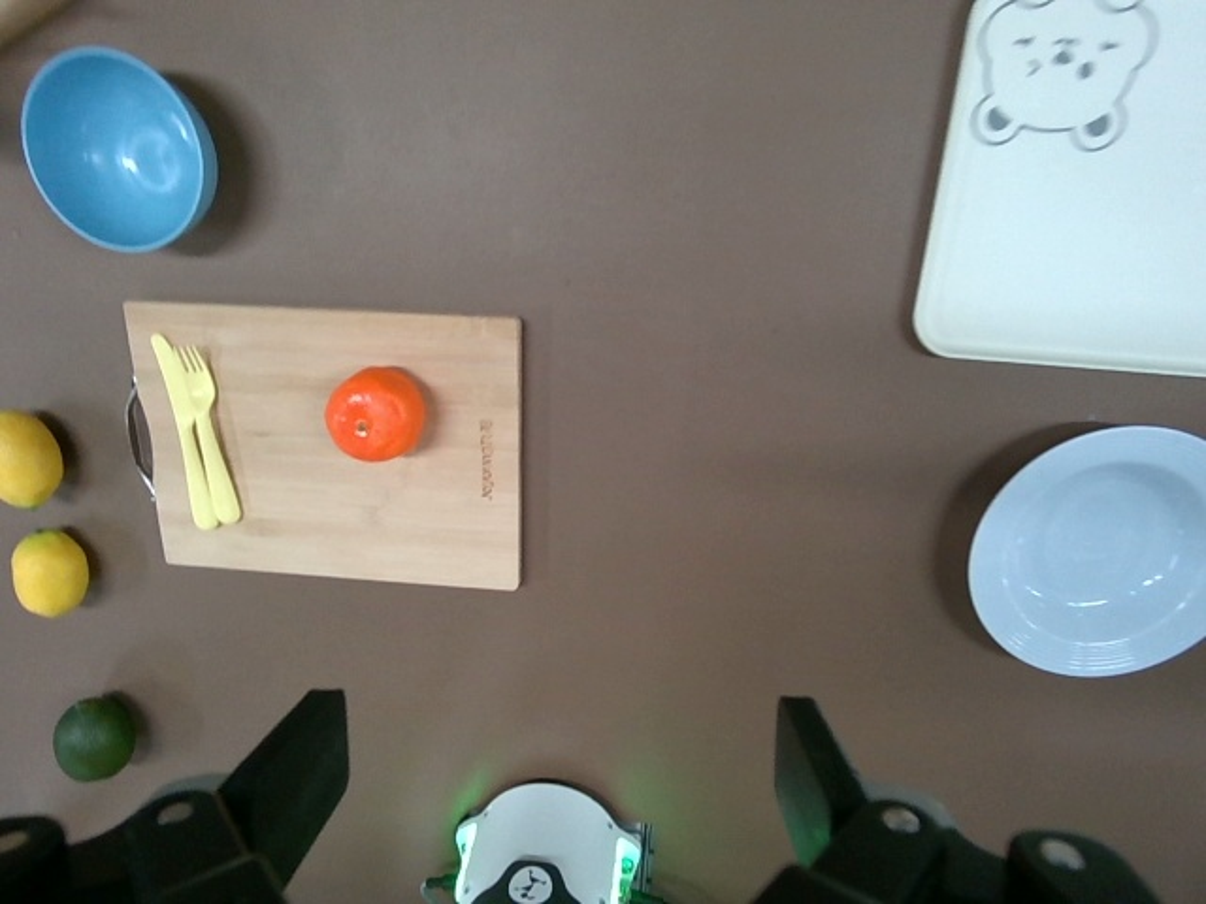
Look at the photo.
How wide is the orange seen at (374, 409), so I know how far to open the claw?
0.073 m

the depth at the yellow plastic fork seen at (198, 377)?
0.604 m

